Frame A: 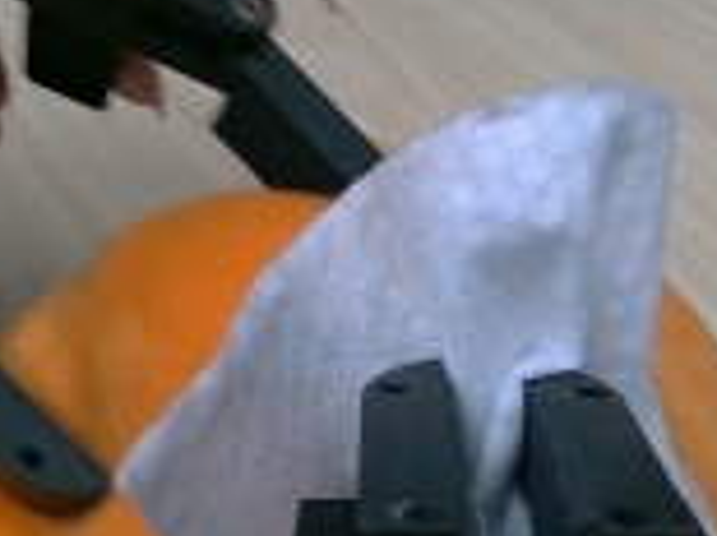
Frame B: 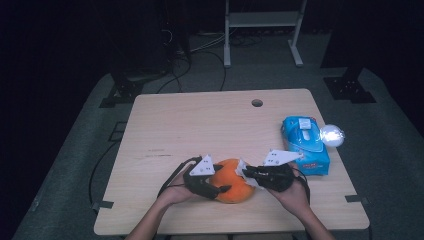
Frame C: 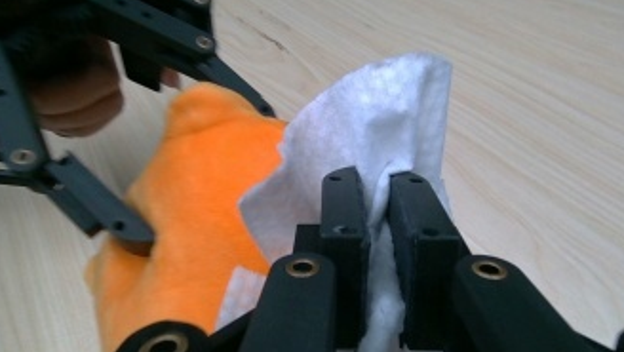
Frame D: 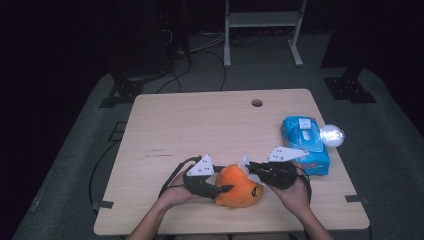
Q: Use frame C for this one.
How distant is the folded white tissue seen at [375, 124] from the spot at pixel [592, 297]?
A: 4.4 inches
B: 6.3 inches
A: B
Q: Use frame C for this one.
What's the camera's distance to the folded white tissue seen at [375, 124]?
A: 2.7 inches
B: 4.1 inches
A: B
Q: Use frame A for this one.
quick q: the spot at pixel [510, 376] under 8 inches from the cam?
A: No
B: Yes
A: B
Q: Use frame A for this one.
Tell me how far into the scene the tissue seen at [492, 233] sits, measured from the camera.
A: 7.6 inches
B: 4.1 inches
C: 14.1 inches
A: B
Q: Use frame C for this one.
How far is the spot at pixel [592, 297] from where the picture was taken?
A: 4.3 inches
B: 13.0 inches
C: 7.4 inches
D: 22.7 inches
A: C
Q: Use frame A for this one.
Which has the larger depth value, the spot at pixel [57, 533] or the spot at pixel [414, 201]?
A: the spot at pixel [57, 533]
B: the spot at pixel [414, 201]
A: A
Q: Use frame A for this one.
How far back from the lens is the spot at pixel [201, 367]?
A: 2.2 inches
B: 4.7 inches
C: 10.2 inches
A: B
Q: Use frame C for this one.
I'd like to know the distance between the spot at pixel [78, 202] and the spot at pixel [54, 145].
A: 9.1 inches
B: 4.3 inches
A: A
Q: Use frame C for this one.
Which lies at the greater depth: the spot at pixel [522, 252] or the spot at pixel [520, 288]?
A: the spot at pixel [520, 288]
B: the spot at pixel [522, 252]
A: B
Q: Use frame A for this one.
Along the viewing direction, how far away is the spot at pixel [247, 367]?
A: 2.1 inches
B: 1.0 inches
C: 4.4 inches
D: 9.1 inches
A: C
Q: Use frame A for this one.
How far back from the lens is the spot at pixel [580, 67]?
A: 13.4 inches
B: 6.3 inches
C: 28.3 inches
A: A
